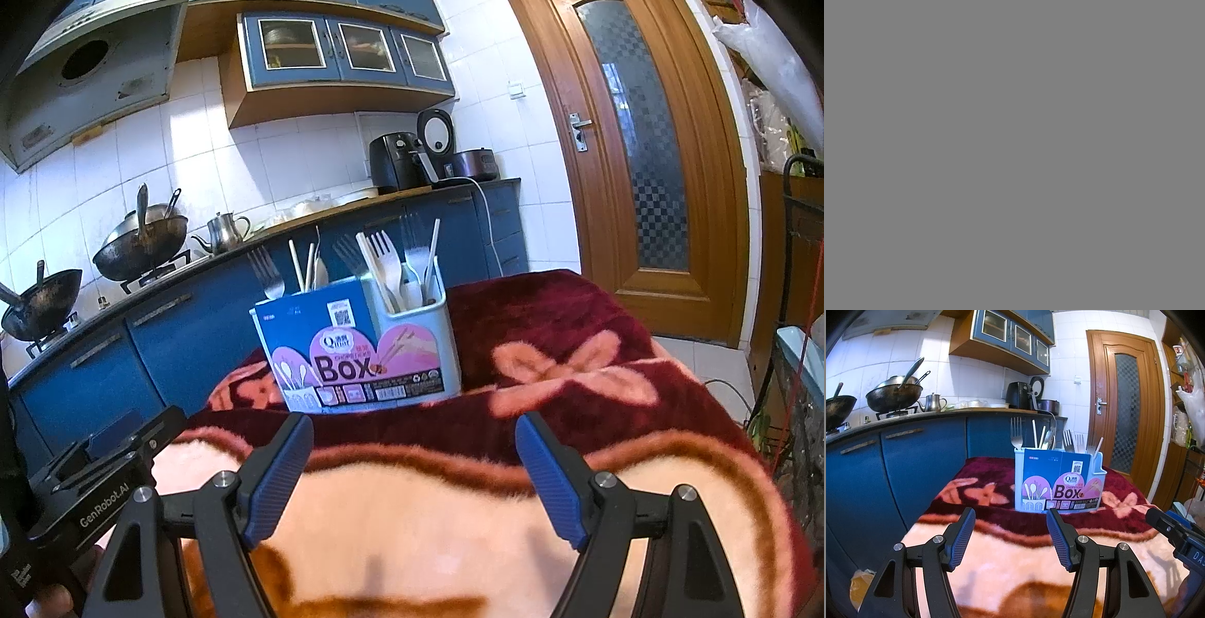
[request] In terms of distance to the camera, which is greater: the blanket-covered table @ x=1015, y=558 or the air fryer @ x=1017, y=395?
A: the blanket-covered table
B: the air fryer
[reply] B: the air fryer
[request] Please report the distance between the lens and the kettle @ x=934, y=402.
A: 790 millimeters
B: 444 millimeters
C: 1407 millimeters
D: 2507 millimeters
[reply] A: 790 millimeters
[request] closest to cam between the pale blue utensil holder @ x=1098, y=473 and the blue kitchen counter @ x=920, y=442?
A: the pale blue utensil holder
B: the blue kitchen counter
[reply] A: the pale blue utensil holder
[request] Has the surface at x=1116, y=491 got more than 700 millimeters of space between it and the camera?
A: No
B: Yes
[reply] A: No
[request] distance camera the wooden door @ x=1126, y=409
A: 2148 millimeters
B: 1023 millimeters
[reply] B: 1023 millimeters
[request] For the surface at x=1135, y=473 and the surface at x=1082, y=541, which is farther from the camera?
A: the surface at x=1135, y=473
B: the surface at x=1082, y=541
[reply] A: the surface at x=1135, y=473
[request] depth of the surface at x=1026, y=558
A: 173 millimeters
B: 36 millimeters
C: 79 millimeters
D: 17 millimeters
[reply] A: 173 millimeters
